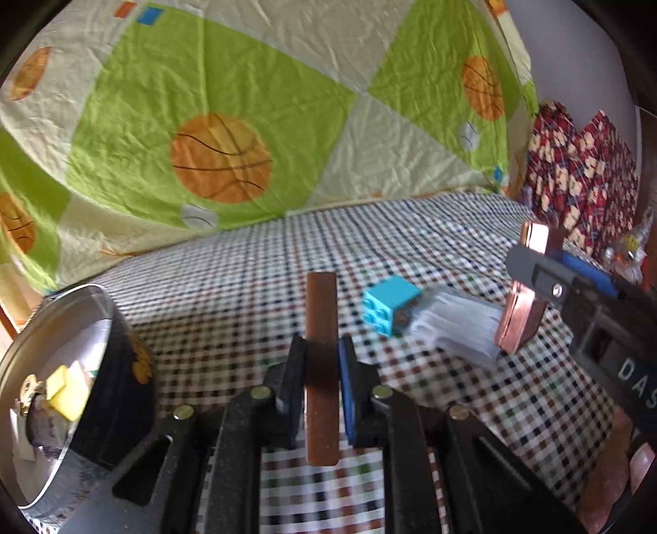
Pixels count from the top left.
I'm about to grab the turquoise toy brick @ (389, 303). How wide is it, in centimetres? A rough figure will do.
4

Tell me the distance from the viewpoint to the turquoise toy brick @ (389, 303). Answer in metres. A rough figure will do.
0.19

